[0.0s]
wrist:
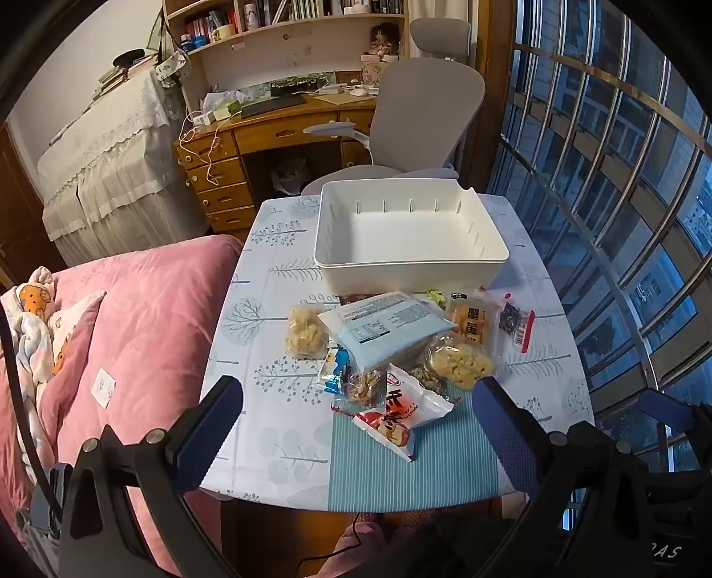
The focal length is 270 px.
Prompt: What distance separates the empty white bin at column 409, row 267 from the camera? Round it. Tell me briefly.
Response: Roughly 40 centimeters.

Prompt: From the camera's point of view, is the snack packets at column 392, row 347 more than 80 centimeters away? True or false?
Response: false

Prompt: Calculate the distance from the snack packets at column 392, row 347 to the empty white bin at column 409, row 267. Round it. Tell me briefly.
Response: About 14 centimeters apart.

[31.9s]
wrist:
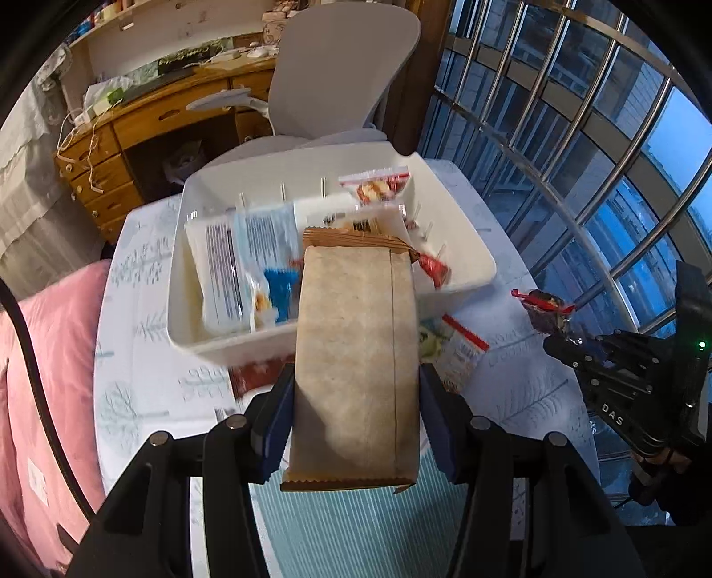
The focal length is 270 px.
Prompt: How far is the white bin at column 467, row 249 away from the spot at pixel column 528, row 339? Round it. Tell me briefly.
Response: About 16 centimeters.

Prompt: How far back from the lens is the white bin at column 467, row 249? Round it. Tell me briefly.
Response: Looks like 29 centimeters.

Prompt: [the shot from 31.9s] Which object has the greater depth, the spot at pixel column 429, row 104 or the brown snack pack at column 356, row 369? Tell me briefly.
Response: My answer is the spot at pixel column 429, row 104.

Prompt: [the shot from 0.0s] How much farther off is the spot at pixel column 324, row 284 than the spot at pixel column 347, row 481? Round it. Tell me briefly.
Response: 19 centimeters farther.

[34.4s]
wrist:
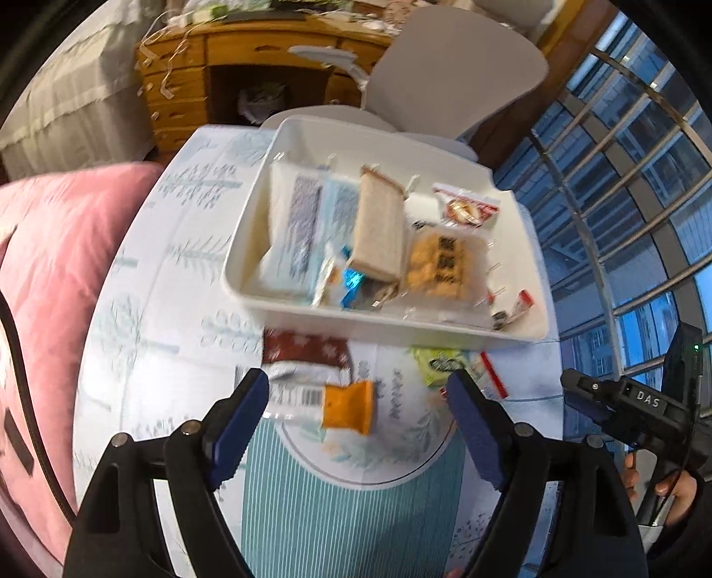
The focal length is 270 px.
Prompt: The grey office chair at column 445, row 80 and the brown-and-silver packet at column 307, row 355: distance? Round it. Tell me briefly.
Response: Somewhere around 73 centimeters.

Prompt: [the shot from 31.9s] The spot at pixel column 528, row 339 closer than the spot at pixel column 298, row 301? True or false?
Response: false

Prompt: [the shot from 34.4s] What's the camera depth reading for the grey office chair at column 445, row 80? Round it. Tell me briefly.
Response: Depth: 51 centimeters.

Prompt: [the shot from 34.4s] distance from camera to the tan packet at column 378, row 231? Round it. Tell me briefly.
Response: It's roughly 26 centimeters from the lens.

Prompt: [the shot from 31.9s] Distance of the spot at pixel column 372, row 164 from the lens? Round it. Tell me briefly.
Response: The camera is 37 centimeters from the spot at pixel column 372, row 164.

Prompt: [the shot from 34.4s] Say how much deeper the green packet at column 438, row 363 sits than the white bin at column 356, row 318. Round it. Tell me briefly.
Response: It's 7 centimeters deeper.

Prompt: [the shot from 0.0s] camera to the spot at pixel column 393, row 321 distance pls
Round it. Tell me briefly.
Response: Maybe 36 centimeters.

